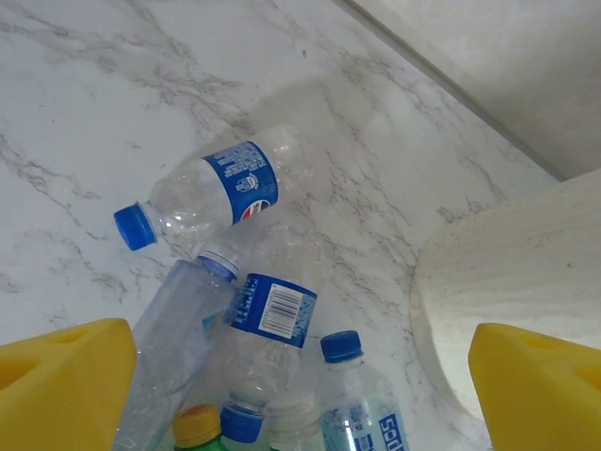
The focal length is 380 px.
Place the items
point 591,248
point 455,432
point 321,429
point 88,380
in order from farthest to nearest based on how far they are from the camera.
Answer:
point 455,432
point 321,429
point 591,248
point 88,380

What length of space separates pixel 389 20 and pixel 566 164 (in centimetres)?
36.2

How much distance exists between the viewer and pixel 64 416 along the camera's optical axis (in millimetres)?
70

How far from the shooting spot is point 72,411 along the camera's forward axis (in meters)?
0.072

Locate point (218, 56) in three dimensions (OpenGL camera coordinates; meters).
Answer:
(-0.077, 0.159, -0.354)

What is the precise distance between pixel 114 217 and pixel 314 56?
272 millimetres

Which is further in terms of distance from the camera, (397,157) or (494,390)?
(397,157)

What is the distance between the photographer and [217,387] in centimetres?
28.8

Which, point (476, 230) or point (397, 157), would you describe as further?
point (397, 157)

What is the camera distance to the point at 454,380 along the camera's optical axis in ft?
1.142

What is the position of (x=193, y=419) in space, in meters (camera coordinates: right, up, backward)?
(-0.068, -0.124, -0.241)

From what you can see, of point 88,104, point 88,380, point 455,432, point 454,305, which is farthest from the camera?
point 455,432

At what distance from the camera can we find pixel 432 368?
14.49 inches

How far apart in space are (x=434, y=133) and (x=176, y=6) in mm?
318

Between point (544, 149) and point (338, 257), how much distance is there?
425mm

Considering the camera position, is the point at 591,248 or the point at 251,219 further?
the point at 251,219

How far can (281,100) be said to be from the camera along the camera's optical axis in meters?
0.375

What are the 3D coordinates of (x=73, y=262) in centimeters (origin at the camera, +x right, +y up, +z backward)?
(-16.1, -2.6, -26.5)

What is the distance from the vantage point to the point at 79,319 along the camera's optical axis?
0.259 meters

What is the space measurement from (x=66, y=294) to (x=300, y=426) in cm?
18.8

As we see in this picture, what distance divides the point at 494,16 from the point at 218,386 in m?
0.481

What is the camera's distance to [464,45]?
1.546 ft

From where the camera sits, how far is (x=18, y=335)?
0.243 metres
